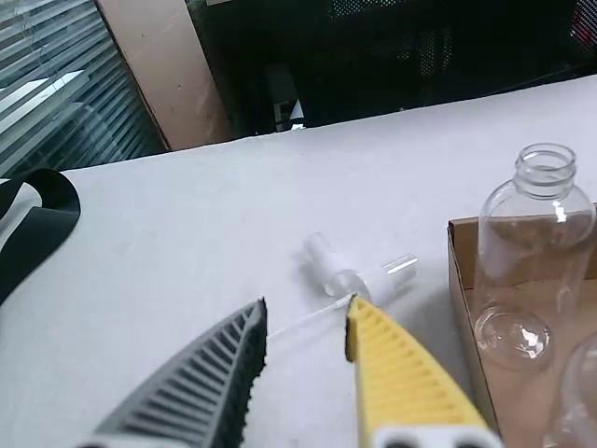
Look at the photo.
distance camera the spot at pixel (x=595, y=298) 0.241 m.
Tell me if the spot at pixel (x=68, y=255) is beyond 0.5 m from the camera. No.
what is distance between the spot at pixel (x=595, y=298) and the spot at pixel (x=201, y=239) 0.284 m.
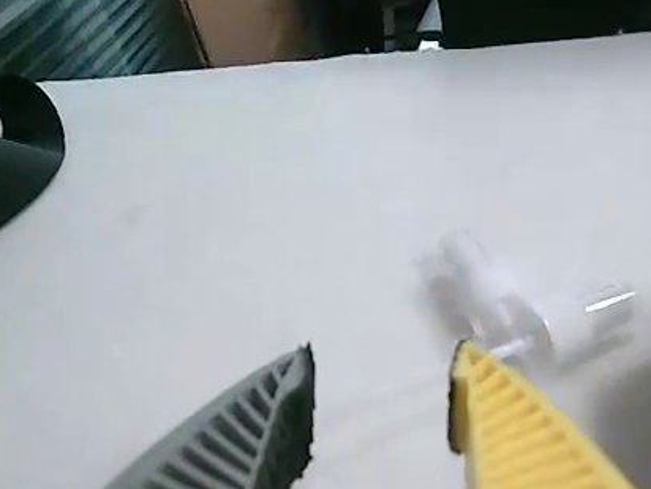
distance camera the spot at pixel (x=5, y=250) 0.396 m.
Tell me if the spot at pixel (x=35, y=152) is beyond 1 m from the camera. No.
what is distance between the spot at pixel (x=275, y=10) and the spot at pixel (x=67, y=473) 1.166 m.
